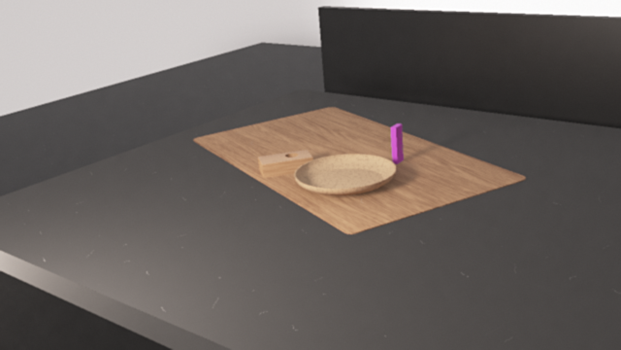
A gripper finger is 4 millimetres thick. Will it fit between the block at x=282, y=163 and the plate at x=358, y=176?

Yes.

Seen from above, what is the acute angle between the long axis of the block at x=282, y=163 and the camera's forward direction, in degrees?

79

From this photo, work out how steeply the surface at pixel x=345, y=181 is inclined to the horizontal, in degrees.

0

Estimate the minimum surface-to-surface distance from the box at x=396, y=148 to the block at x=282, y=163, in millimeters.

122

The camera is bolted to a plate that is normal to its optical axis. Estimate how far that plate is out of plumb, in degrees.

20

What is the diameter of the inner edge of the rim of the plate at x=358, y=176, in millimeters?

146

